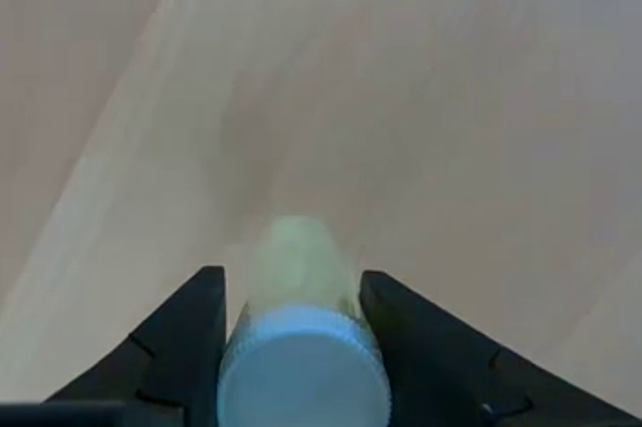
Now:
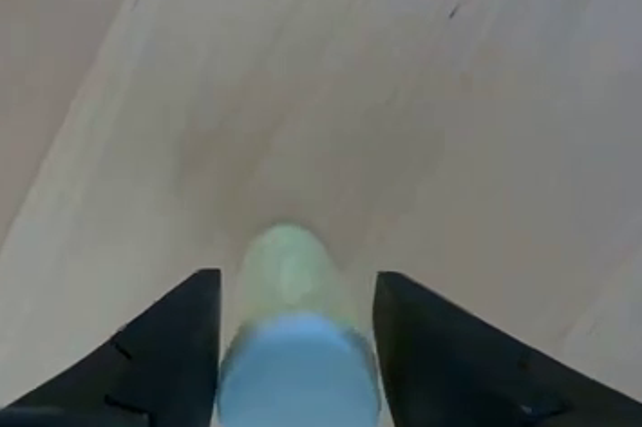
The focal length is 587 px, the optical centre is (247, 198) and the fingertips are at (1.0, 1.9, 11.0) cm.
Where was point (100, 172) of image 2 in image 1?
[138, 153]
